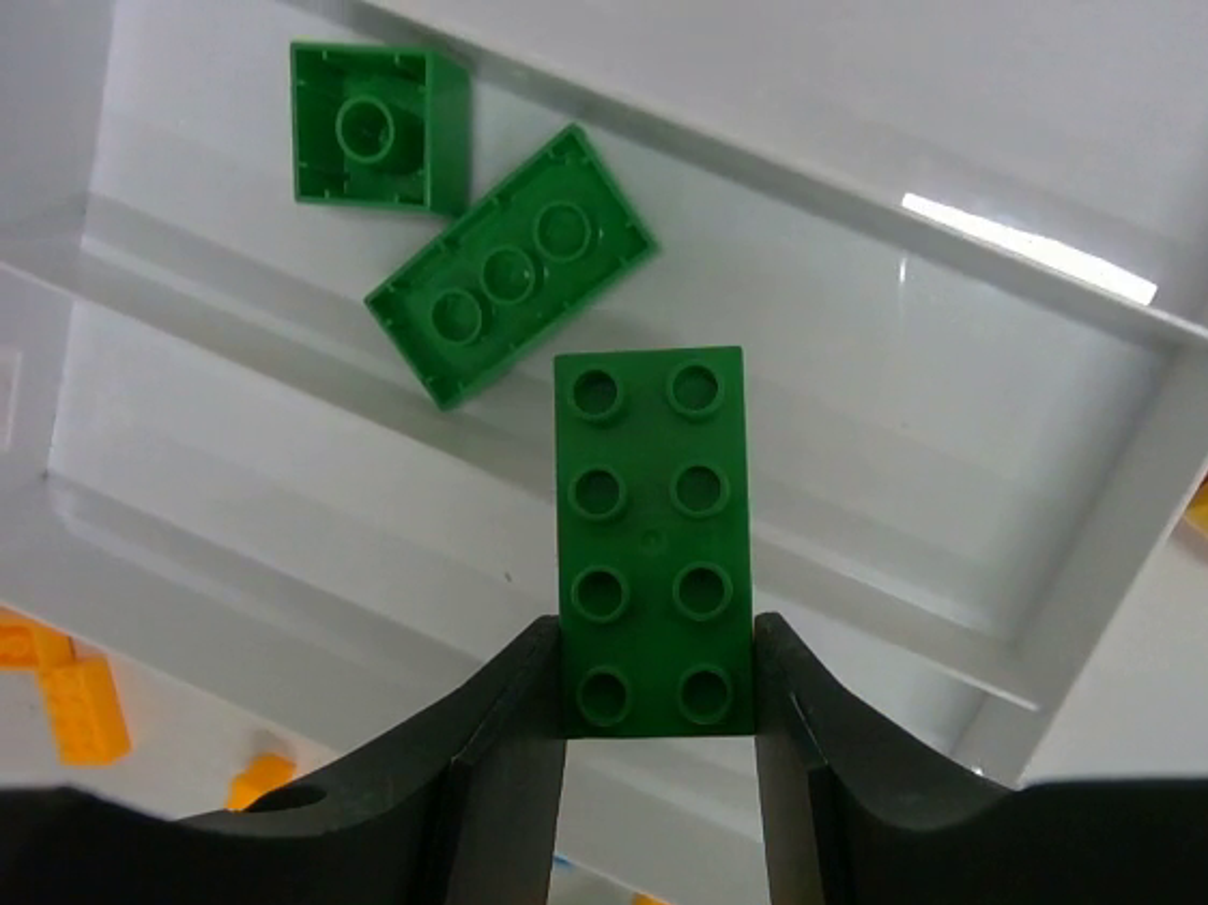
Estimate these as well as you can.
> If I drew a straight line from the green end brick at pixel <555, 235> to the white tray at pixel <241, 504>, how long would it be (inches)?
4.6 in
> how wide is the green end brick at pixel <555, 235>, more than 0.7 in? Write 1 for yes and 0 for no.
1
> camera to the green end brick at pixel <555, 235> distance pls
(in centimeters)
18.6 cm
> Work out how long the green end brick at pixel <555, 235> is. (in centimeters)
6.2 cm
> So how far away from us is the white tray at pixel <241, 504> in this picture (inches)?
9.0 in
